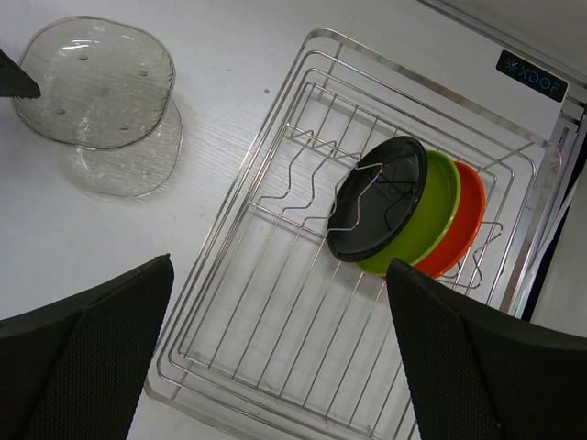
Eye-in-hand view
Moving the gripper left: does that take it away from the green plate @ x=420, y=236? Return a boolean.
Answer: True
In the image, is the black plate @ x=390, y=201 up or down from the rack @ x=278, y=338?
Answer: Up
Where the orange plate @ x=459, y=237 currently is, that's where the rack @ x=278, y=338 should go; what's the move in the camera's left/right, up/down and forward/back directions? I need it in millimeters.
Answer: 174 mm right, 128 mm up, 110 mm back
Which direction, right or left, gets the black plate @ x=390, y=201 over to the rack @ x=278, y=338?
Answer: Left
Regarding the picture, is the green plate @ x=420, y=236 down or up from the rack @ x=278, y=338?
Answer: Up
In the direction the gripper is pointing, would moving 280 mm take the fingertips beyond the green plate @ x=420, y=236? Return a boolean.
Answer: True
